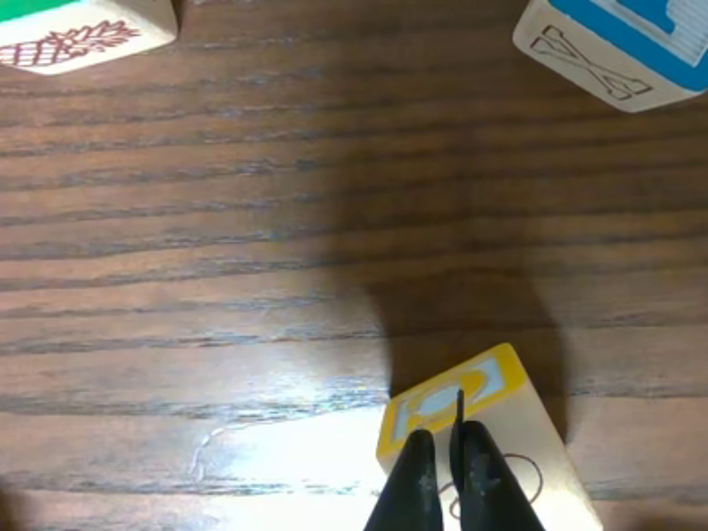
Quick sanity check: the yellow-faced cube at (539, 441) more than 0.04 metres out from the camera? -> Yes.
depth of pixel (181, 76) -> 0.121 metres.
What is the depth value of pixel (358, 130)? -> 0.119 metres.
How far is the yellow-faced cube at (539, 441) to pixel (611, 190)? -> 0.053 metres.
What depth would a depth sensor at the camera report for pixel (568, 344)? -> 0.121 metres.
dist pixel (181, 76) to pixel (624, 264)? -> 0.098 metres.
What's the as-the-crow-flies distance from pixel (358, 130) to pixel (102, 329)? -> 0.069 metres.
